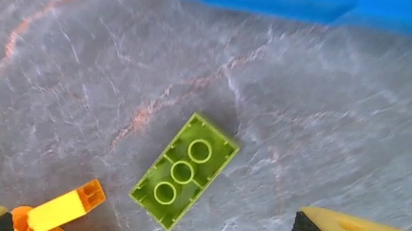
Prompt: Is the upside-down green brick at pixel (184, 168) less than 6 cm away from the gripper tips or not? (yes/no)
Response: no

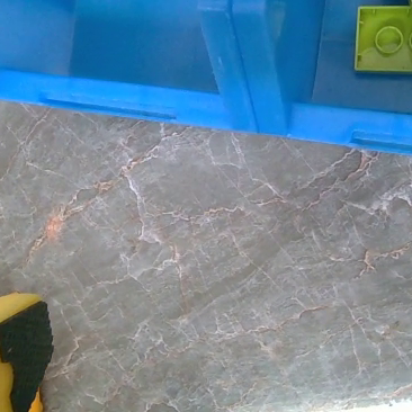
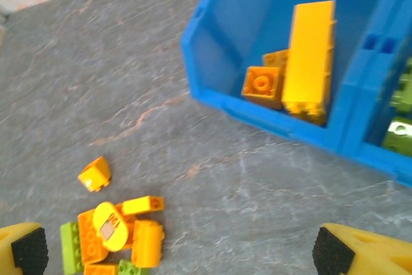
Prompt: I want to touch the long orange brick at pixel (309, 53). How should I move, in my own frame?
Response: Roughly 11.3 cm to the right, 2.2 cm up and 18.5 cm forward.

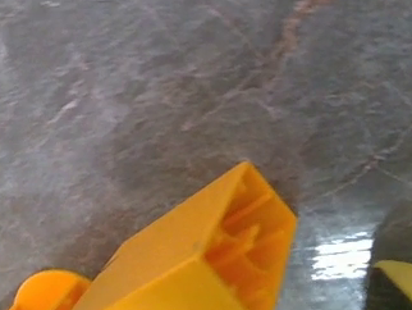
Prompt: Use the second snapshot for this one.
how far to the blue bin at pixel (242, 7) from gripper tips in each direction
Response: Should be 0.5 cm to the left, 5.3 cm up and 6.9 cm forward.

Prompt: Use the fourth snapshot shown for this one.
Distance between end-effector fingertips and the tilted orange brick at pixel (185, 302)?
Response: That's about 2.2 cm.

